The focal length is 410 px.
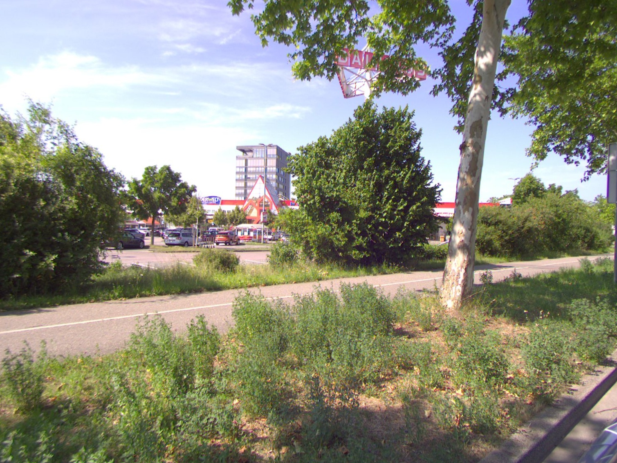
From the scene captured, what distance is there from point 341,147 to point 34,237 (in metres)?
11.4

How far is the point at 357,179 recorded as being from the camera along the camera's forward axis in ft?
56.0

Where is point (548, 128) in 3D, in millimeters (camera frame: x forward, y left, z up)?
(17582, -10128, 4207)

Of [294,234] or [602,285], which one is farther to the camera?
[294,234]

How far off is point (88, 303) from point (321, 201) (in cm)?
880

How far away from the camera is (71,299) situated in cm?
786

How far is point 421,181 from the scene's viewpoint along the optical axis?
1667 centimetres

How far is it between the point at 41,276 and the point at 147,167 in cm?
2810

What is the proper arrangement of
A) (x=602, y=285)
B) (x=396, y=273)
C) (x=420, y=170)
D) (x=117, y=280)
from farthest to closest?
(x=420, y=170) > (x=396, y=273) > (x=602, y=285) > (x=117, y=280)

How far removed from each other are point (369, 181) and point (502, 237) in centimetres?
1196

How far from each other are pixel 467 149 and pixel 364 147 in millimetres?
9686

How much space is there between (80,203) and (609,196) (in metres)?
14.4

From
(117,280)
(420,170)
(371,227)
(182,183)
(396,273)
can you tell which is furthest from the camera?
(182,183)

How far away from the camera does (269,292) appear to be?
9641 millimetres

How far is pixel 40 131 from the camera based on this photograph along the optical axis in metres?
8.44

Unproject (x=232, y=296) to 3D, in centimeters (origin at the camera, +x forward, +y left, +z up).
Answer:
(886, 166, -138)

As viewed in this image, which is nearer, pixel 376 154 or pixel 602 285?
pixel 602 285

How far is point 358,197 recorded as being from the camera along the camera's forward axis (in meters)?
16.0

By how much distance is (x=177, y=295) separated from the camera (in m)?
8.90

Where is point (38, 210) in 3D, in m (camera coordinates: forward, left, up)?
(8.11, 5.56, 0.43)

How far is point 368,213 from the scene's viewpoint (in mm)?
15806

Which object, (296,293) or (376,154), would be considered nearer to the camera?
(296,293)

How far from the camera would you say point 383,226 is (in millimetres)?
15848
